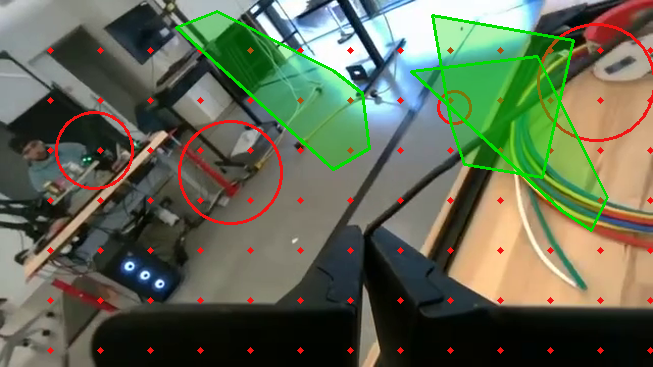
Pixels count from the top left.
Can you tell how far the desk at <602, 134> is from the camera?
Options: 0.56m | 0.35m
0.35m
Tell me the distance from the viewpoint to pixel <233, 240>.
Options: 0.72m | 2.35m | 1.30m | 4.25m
2.35m
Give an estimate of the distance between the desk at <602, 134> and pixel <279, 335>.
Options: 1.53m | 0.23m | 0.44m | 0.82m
0.44m
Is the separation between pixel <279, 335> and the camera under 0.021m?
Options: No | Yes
No
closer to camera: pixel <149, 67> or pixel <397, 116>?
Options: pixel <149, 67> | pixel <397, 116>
pixel <397, 116>
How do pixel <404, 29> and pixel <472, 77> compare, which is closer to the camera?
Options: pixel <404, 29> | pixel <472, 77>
pixel <472, 77>
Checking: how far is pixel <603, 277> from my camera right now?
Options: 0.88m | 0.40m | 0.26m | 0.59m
0.26m
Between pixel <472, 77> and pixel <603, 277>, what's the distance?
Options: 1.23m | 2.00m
2.00m
